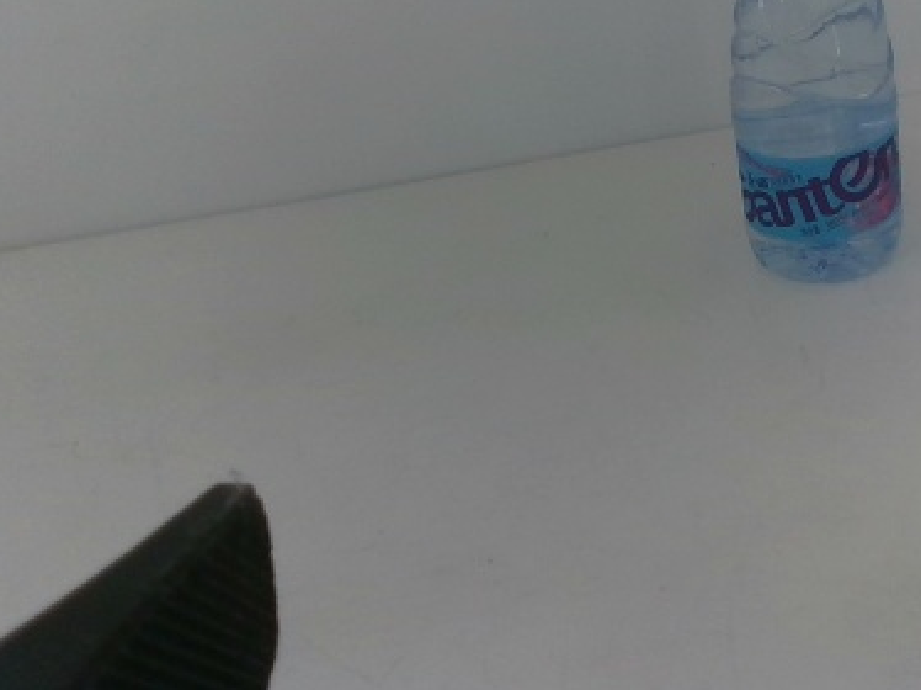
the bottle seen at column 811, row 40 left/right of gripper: right
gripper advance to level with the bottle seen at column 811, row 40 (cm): 33.0
